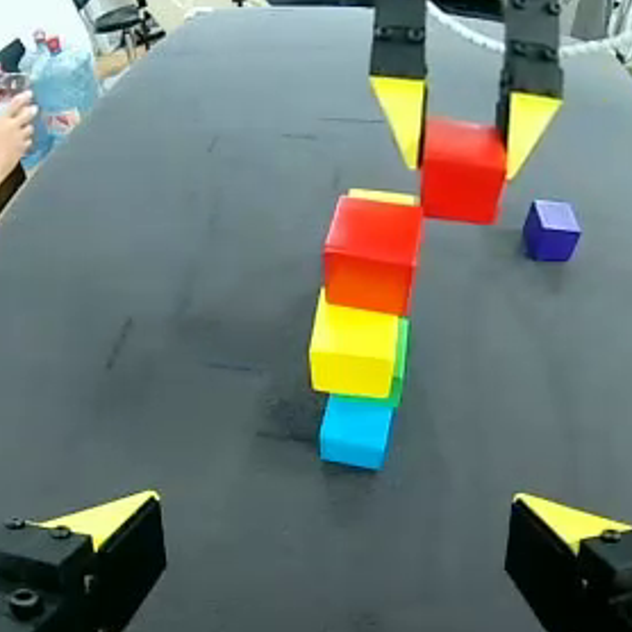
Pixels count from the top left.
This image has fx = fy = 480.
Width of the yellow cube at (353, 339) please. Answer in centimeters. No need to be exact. approx. 3 centimetres
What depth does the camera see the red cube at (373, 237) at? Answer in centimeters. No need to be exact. approx. 16 centimetres
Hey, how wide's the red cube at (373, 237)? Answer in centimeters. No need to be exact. approx. 3 centimetres
